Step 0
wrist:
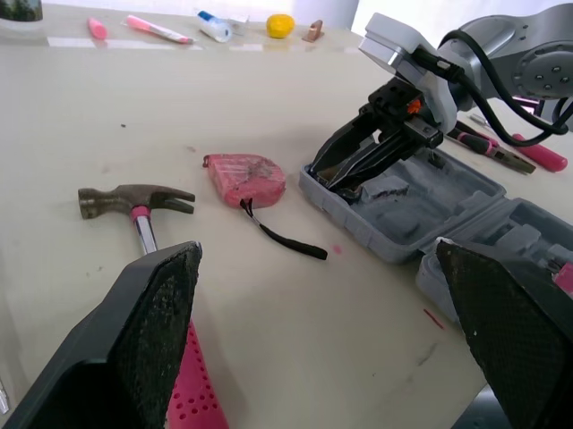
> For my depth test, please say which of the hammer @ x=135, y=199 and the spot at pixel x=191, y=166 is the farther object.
My answer is the spot at pixel x=191, y=166.
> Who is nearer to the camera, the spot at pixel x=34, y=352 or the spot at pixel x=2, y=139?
the spot at pixel x=34, y=352
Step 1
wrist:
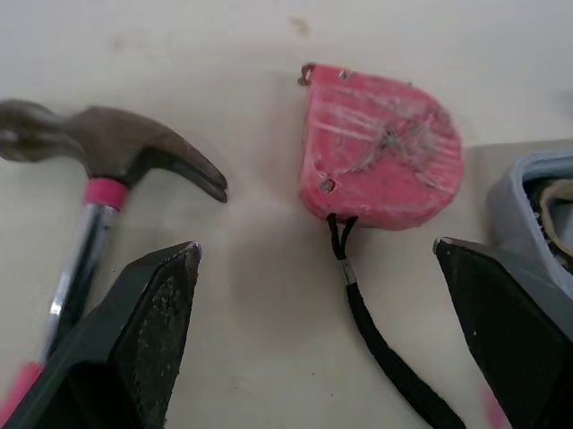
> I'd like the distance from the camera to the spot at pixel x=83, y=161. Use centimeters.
Looks like 10.6 cm.
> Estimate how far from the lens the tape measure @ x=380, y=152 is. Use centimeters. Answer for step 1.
Close to 12.1 cm.
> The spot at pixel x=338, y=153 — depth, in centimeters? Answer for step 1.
It's about 11.8 cm away.
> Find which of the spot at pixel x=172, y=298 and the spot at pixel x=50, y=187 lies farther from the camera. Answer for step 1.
It's the spot at pixel x=50, y=187.
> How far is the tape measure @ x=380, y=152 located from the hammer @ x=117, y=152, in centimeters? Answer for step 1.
Just about 8.5 cm.
